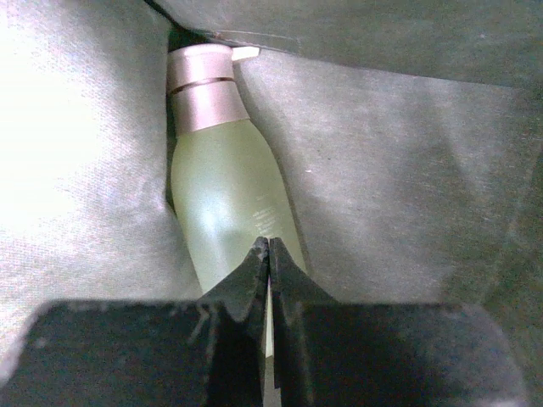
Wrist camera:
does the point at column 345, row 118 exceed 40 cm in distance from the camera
no
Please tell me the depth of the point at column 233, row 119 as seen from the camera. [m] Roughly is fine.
0.19
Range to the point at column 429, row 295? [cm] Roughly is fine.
22
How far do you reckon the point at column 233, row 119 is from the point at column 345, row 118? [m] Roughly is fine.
0.08
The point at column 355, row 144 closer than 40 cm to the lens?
yes
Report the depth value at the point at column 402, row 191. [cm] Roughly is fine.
23
